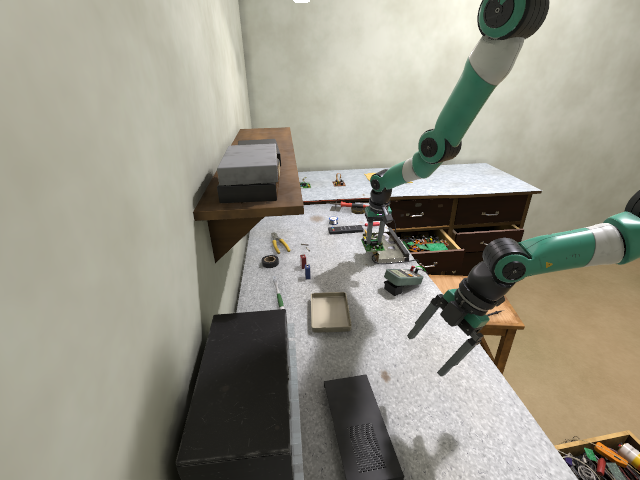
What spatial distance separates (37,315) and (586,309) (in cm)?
269.7

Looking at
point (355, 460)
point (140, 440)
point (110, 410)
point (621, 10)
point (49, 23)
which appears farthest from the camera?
point (621, 10)

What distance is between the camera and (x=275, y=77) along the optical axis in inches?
78.04

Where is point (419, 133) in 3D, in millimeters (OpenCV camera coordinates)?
(639, -684, 2218)

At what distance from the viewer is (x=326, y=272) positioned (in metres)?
1.213

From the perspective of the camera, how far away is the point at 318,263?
1268 mm

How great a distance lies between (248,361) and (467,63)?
75.0cm

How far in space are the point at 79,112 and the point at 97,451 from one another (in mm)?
314

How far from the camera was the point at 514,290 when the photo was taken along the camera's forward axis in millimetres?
2348

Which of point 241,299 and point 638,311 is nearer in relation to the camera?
point 241,299

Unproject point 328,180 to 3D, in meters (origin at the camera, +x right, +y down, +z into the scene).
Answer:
(0.051, -0.355, 2.061)

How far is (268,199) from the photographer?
72.1cm

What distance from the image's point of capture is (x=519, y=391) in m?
1.639

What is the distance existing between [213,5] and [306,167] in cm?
122.6

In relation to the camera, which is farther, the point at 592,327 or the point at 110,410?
the point at 592,327

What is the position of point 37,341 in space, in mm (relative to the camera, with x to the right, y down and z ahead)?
(-206, 74, 252)

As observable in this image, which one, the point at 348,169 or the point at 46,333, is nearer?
the point at 46,333

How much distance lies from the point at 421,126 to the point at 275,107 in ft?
3.032

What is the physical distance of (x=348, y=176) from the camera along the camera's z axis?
2.124m

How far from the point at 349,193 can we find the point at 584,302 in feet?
5.618

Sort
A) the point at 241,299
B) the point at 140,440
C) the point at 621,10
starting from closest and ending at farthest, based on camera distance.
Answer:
the point at 140,440, the point at 241,299, the point at 621,10

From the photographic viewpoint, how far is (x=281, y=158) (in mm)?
1044

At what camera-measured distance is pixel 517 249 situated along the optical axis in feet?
1.843
